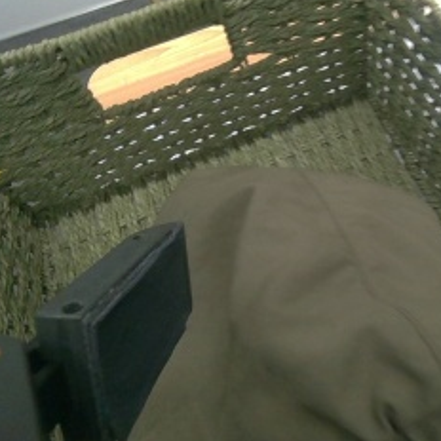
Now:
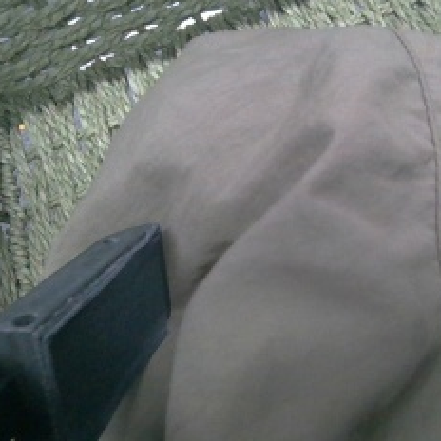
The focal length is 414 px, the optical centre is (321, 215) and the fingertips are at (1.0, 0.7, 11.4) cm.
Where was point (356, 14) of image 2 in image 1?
[287, 150]
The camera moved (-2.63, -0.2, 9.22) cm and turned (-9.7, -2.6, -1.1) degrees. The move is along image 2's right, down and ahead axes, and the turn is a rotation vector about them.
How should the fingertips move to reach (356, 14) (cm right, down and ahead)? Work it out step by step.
Match in image 1: (287, 150)
Lens distortion: small
With the camera's turn undone = (287, 150) rotated by (9.7, 2.6, 1.1) degrees = (307, 75)
Disparity in y = 75 − 14 = 61 px
Pixels from centre = 75 − 215 = -140 px
Depth = (focal length × move down − pixels from centre × move ahead) ÷ disparity = (414 × (-0.2) − (-140) × 9.22) ÷ 61 = (-82.8 − (-1290.8)) ÷ 61 = 1208 ÷ 61 = 19.8 cm
Right of the camera = (x − centre x) × depth ÷ focal length = (356 − 321) × 19.8 ÷ 414 = 1.7 cm
Down from the camera = (y − centre y) × depth ÷ focal length = (14 − 215) × 19.8 ÷ 414 = -9.6 cm
Offset = (right, down, depth) − fingertips = (1.7, -9.6, 19.8) − (1.0, 0.7, 11.4) = (0.7, -10.3, 8.4) cm
If I closed now, would that point be between the fingertips? no
